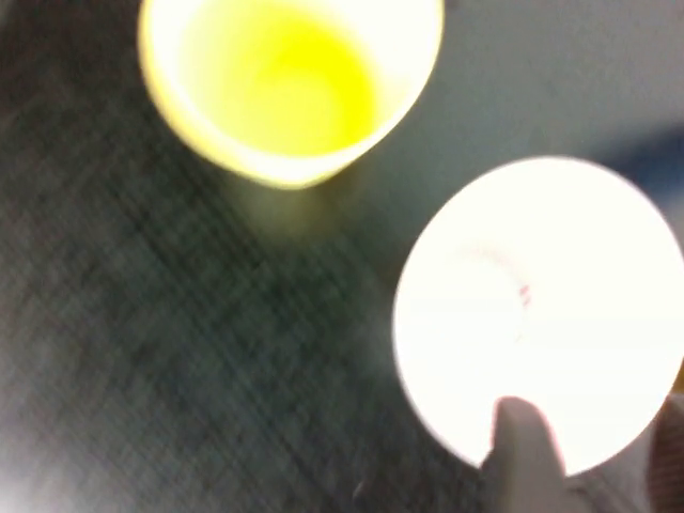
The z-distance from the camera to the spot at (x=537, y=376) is 26 centimeters.
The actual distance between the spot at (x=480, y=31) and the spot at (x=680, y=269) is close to 13 centimeters.
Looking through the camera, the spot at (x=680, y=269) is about 27 centimeters away.
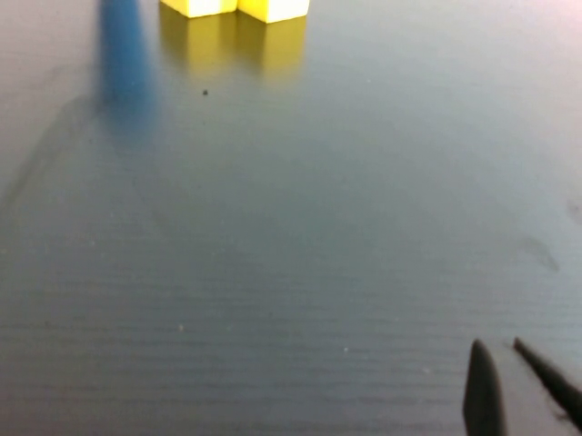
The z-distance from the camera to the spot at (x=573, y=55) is 36 centimeters.
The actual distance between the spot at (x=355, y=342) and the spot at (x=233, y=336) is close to 4 centimeters.
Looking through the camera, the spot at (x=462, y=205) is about 22 centimeters away.
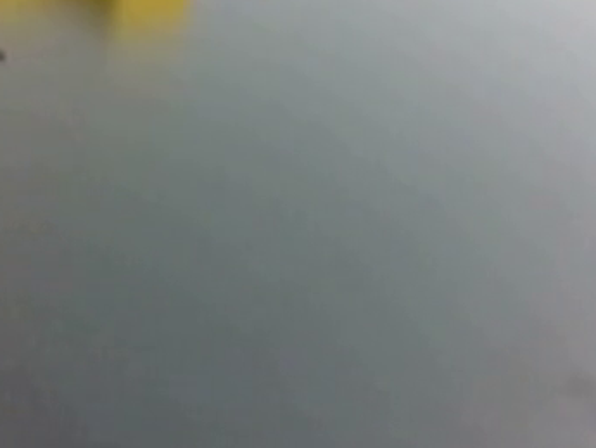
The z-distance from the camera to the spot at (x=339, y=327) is 21 centimeters.
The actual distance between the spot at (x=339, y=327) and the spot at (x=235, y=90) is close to 9 centimeters.
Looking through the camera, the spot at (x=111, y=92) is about 25 centimeters away.
